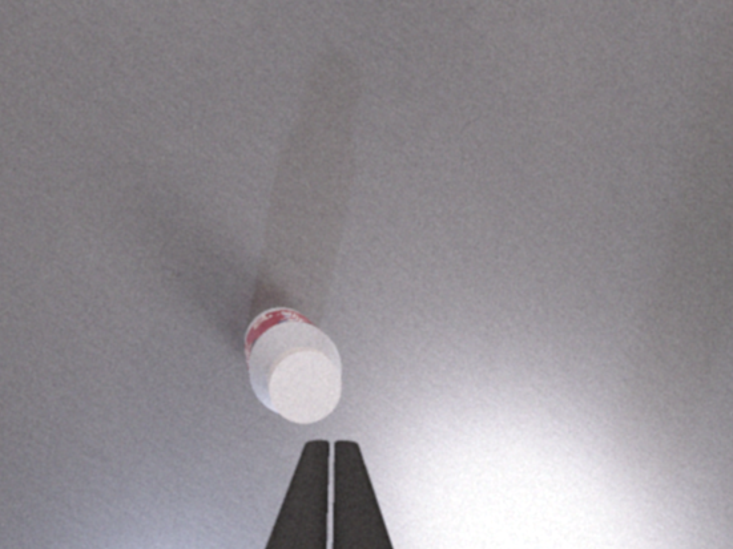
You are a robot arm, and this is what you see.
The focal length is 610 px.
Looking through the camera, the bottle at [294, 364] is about 0.250 m away.
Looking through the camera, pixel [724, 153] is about 0.434 m away.
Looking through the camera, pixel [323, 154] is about 0.372 m away.
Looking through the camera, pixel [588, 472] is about 0.421 m away.
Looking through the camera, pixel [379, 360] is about 0.385 m away.
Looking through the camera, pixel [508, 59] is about 0.396 m away.
